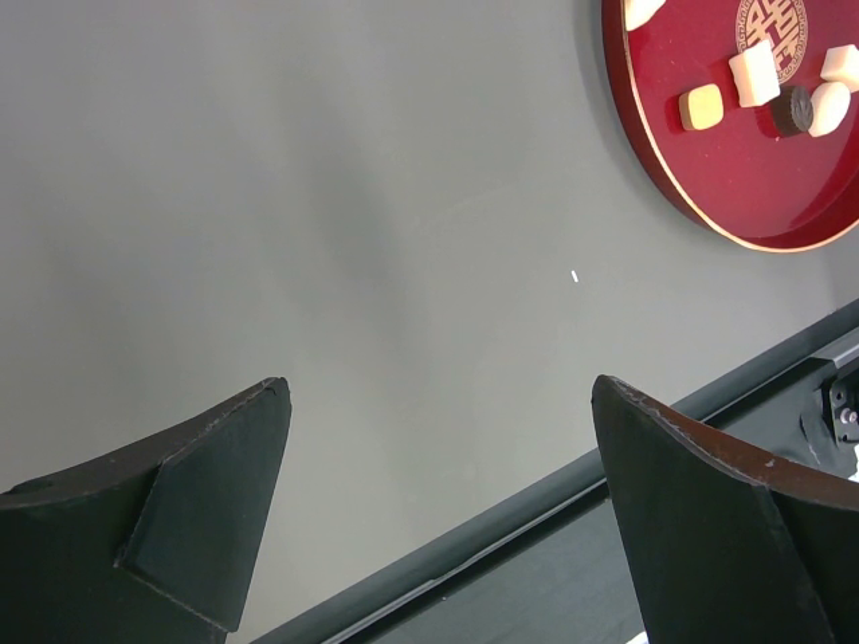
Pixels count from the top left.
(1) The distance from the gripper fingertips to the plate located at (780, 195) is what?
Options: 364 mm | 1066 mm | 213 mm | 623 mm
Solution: 364 mm
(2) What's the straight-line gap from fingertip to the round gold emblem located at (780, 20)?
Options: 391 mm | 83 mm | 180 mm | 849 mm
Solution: 391 mm
